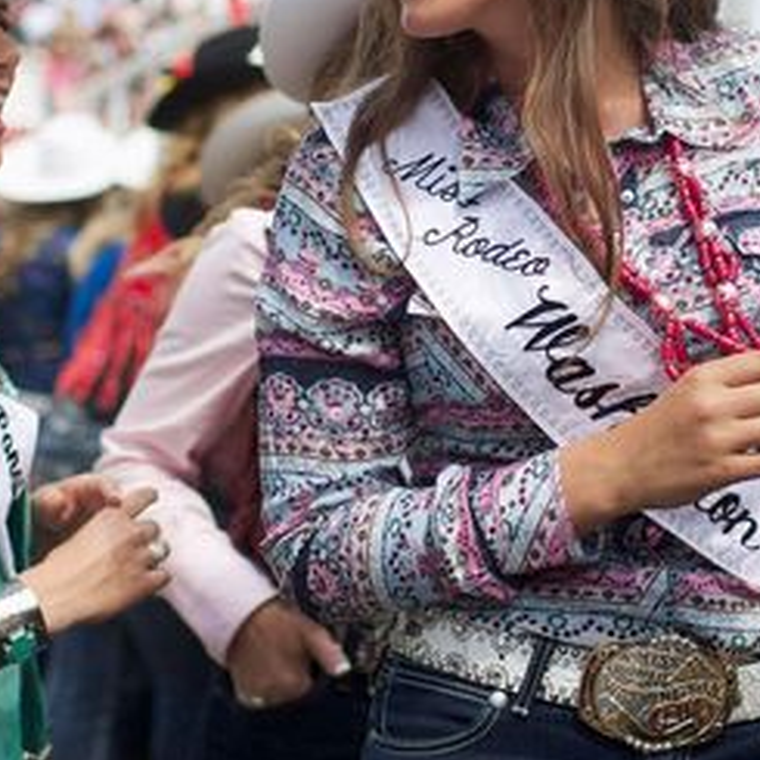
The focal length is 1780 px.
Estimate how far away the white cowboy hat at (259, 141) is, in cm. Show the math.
Endpoints: (202, 199), (304, 105)
Physical size: about 27.2 cm
Apparent size = sqrt((304 - 202)^2 + (199 - 105)^2) = 139 px
Distance = focal length * physical size / apparent size = 1780 * 27.2 / 139 = 348.3 cm
